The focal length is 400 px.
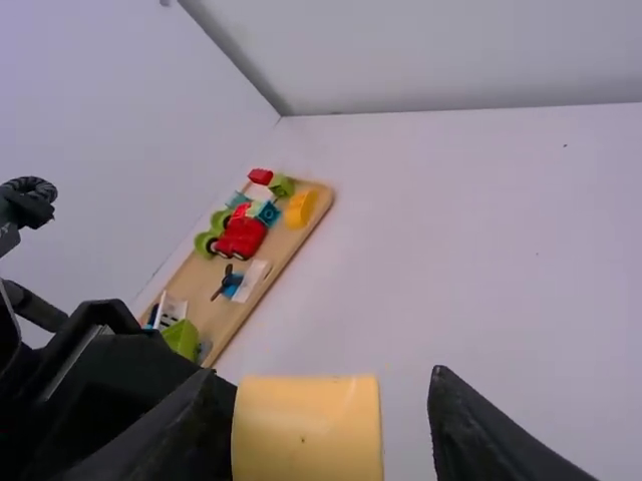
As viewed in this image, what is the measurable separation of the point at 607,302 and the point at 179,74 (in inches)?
29.61

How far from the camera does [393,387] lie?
0.327 metres

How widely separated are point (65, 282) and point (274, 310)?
43.6 centimetres

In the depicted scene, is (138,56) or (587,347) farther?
(138,56)

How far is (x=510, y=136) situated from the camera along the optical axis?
415mm

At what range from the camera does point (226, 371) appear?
47.6 centimetres

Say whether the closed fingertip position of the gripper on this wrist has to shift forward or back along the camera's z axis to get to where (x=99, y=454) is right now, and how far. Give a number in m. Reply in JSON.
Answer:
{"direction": "back", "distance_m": 0.037}

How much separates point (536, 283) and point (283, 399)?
0.278 m

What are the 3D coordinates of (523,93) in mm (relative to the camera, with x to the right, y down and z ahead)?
(228, -172, 443)

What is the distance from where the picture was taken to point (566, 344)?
265mm

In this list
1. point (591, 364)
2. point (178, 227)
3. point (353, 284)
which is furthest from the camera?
point (178, 227)

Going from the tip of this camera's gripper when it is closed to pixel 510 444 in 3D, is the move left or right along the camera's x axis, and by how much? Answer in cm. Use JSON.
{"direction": "right", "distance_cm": 2.8}

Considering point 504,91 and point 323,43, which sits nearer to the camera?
point 504,91

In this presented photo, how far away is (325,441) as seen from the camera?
0.082 meters

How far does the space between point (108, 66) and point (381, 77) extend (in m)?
0.464

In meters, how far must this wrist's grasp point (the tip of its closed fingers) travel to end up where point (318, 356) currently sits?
0.314

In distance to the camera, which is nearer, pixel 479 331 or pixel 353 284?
pixel 479 331

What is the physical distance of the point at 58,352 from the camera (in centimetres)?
12.0

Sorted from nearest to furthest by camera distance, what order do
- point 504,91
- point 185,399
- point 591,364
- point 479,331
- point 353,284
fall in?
point 185,399
point 591,364
point 479,331
point 353,284
point 504,91

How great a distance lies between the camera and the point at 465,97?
50.5 cm

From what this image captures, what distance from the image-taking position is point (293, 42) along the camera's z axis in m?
0.655

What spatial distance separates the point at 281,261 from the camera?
0.527 metres

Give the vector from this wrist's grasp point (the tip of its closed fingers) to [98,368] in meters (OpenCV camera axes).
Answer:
(-0.062, -0.001, 0.012)

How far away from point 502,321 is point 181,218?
650 millimetres

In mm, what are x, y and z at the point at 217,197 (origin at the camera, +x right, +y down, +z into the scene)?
(-219, -98, 820)

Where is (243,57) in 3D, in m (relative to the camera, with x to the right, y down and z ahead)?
(-0.165, -0.392, 0.816)

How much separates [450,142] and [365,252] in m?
0.168
